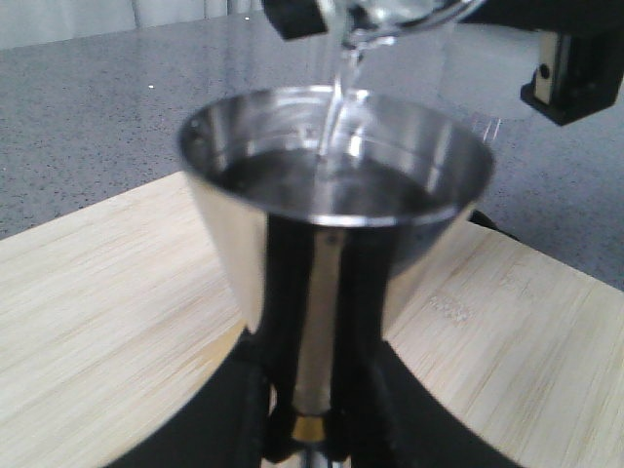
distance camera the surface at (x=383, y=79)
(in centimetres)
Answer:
about 56.9 centimeters
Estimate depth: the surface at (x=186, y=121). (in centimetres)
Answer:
about 8.9 centimeters
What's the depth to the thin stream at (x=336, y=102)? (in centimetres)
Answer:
about 9.0 centimeters
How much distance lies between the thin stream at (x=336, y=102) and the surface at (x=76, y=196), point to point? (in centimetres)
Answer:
about 27.1 centimeters
